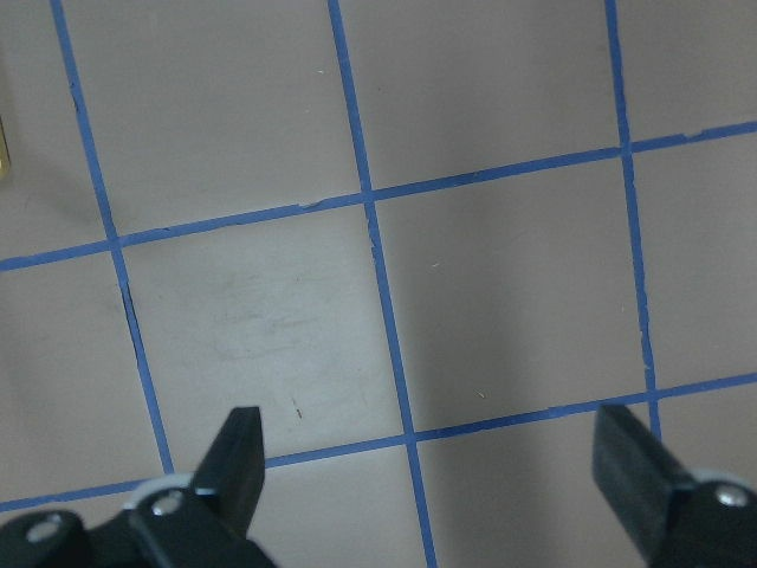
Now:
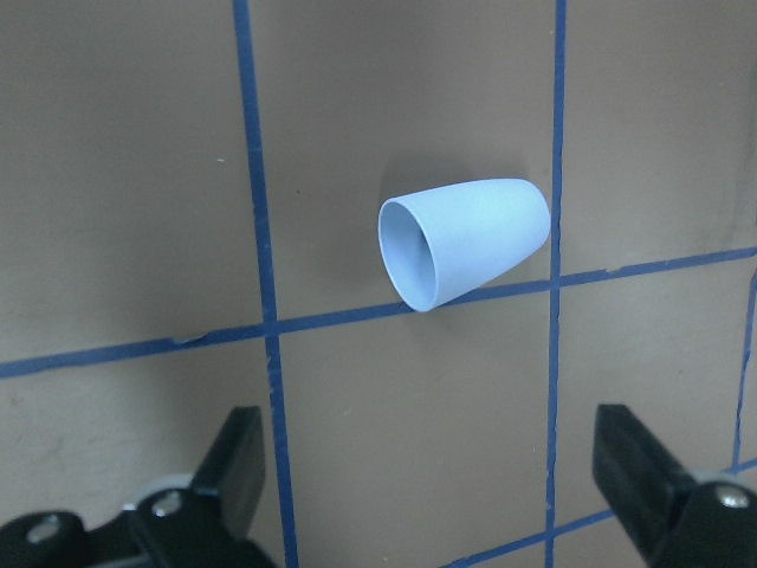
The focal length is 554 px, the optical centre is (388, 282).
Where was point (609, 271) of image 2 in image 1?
[688, 135]
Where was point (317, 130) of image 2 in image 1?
[390, 38]
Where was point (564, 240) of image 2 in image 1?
[631, 107]
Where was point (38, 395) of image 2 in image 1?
[217, 246]
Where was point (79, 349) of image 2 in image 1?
[239, 213]
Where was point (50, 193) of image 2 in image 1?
[216, 106]
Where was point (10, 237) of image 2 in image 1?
[195, 137]
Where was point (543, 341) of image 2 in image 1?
[619, 205]
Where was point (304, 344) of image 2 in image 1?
[395, 209]
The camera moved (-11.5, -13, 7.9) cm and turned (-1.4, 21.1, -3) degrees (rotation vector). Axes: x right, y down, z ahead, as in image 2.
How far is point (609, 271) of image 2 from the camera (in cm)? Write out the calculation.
Match in image 1: (688, 135)
Lens distortion: small
With the camera's turn undone = (688, 135) rotated by (1.4, -21.1, 3) degrees = (467, 147)
Disparity in x = 467 - 609 = -142 px
Pixels from centre = 467 - 388 = 79 px
Depth = (focal length * move right - pixels from centre * move ahead) / disparity = (554 * (-11.5) - 79 * 7.9) / (-142) = (-6371 - 624.1) / (-142) = -6995.1 / (-142) = 49.3 cm
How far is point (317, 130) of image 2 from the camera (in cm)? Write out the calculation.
Match in image 1: (390, 38)
Lens distortion: small
With the camera's turn undone = (390, 38) rotated by (1.4, -21.1, 3) degrees = (190, 0)
Disparity in y = 0 - 130 = -130 px
Pixels from centre = 0 - 282 = -282 px
Depth = (focal length * move down - pixels from centre * move ahead) / disparity = (554 * (-13) - (-282) * 7.9) / (-130) = (-7202 - (-2227.8)) / (-130) = -4974.2 / (-130) = 38.3 cm
